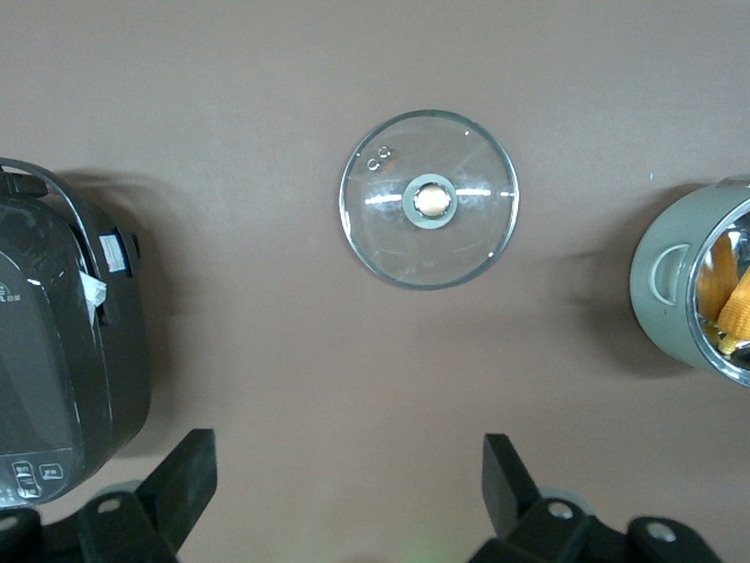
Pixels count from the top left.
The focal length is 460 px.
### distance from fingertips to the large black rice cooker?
0.428 m

